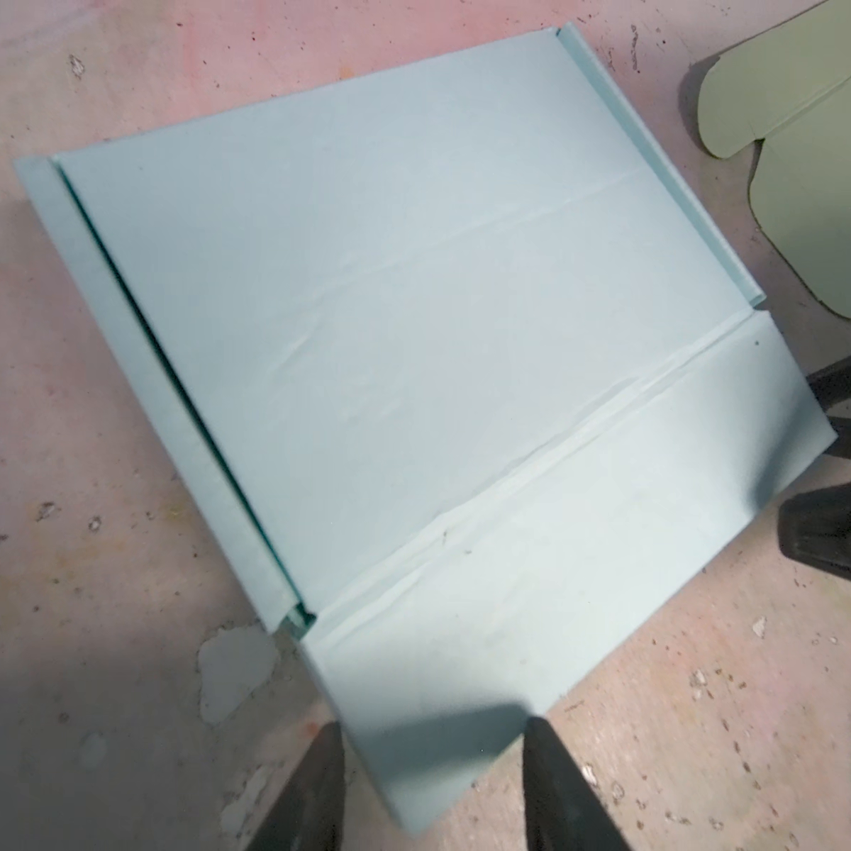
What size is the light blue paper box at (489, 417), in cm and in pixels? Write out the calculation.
Actual size ≈ 14.2 cm
Endpoints: (307, 92), (617, 645)
Apparent size = √((617 − 307)² + (645 − 92)²) = 634 px
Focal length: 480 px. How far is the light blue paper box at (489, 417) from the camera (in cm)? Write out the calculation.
Depth = focal length × actual size / apparent size = 480 × 14.2 / 634 = 10.8 cm
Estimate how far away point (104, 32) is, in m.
0.155
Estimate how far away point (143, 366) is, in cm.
9.1
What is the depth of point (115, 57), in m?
0.154
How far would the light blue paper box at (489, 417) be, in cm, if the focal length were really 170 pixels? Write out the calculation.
Depth = focal length × actual size / apparent size = 170 × 14.2 / 634 = 3.8 cm
